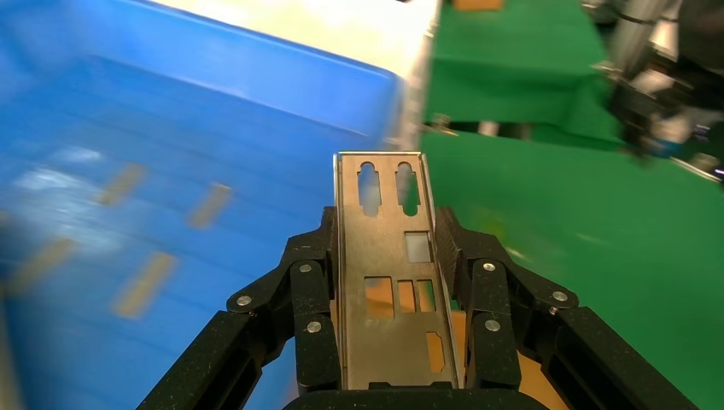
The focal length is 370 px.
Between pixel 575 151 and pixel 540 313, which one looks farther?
pixel 575 151

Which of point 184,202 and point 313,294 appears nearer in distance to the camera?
point 313,294

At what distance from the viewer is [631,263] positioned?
0.604 metres

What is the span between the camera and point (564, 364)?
0.097 meters

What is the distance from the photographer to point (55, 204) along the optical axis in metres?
0.259

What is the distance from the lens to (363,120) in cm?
36.3

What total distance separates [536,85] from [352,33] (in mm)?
970

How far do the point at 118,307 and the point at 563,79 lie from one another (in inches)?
57.10

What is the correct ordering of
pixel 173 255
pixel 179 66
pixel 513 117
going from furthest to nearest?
pixel 513 117, pixel 179 66, pixel 173 255

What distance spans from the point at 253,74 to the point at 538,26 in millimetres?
1594

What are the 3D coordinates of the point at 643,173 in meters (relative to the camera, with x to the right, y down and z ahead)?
(0.581, -0.074, 0.763)

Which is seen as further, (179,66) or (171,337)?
(179,66)

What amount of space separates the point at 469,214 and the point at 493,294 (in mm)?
603

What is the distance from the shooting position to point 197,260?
9.68 inches

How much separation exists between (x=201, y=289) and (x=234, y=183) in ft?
0.313

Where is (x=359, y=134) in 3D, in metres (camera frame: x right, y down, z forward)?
(-0.004, -0.073, 0.360)

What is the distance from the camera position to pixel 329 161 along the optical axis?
32.9 centimetres

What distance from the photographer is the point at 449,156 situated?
0.813 meters

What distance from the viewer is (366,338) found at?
0.447 ft

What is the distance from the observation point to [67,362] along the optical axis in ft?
0.641

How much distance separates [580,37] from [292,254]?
176.2 cm

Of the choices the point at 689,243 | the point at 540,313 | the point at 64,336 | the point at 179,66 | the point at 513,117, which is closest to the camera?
the point at 540,313

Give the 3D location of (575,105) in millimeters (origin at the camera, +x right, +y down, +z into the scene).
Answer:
(771, -377, 1335)
